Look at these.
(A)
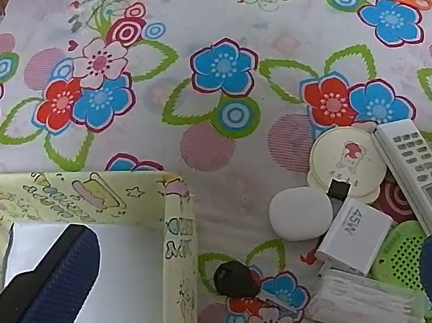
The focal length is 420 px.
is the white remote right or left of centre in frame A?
right
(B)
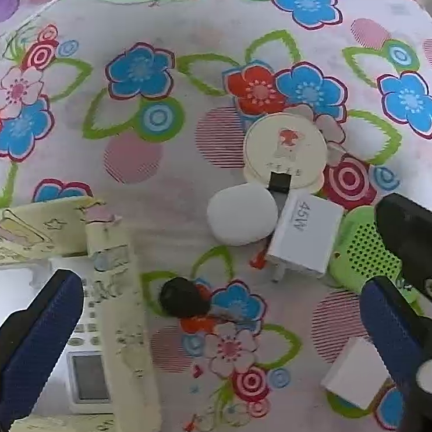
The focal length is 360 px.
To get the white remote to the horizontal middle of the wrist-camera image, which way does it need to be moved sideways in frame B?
right
